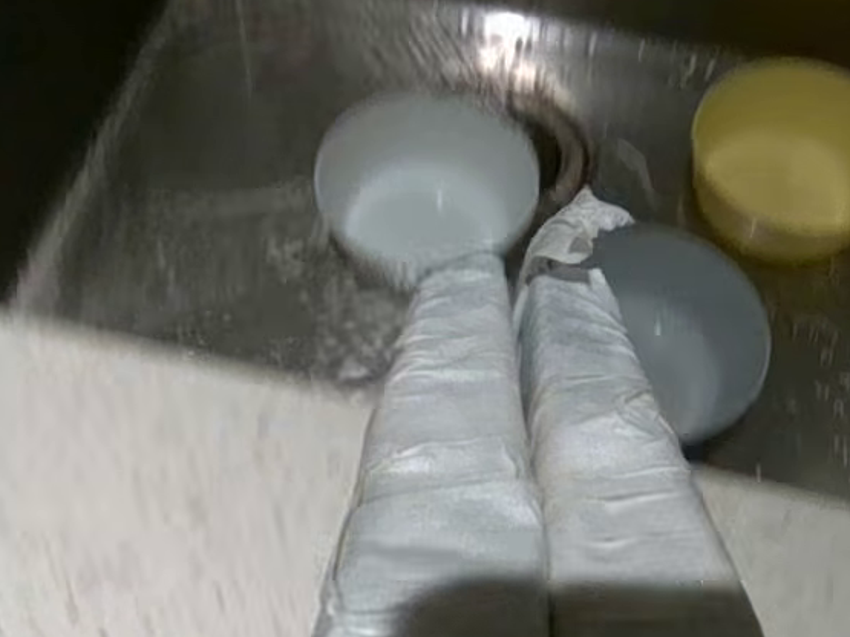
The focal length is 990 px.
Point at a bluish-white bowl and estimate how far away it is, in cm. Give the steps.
Location: (693, 326)
Edges: (642, 222), (743, 416)
Apparent span = sqrt((743 - 642)^2 + (416 - 222)^2) = 219 px
True span: about 11.9 cm
Depth = focal length * true span / apparent span = 990 * 11.9 / 219 = 53.8 cm
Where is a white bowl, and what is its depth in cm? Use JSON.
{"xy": [425, 178], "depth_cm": 56.9}
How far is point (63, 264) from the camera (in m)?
0.55
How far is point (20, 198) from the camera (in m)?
0.53
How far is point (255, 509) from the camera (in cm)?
25.7
